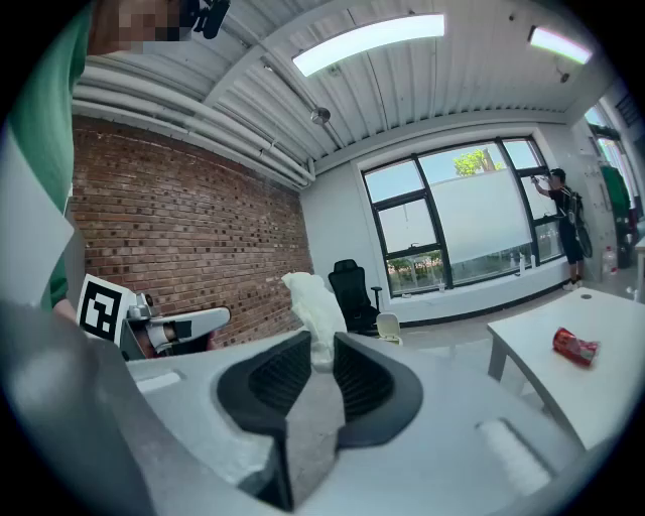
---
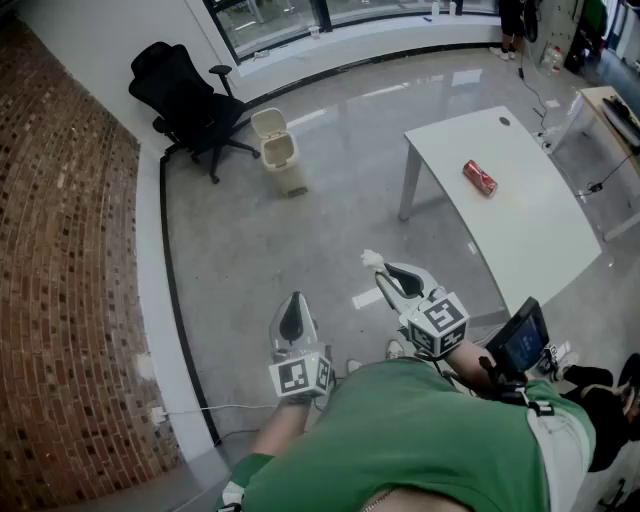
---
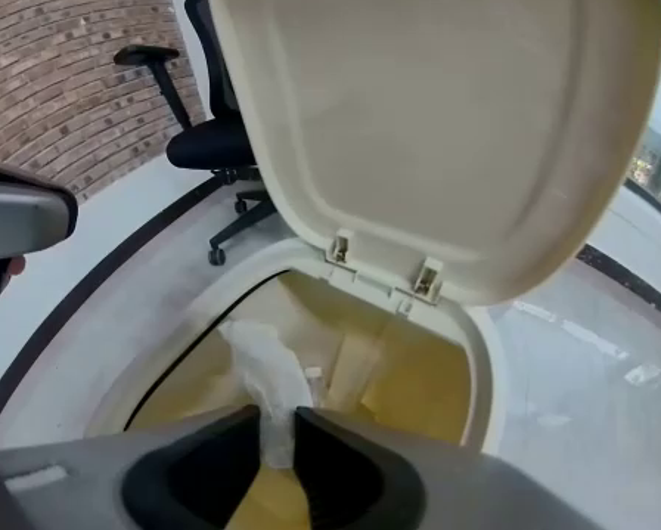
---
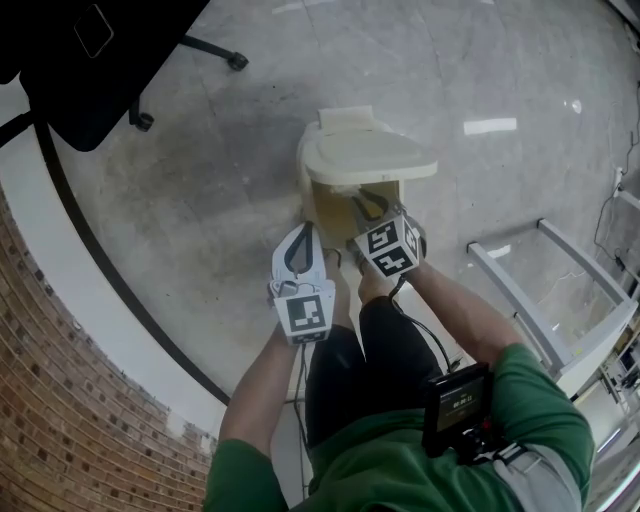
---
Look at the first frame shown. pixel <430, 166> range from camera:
1.95 m
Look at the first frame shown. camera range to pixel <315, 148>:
2.14 m
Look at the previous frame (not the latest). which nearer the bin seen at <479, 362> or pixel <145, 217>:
The bin seen at <479, 362>
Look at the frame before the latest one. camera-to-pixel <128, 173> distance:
0.79 m
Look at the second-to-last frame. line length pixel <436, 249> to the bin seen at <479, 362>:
0.08 m
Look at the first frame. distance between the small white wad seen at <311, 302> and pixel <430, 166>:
2.94 m
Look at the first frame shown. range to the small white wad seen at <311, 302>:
0.11 m
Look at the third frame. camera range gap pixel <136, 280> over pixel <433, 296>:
0.57 m
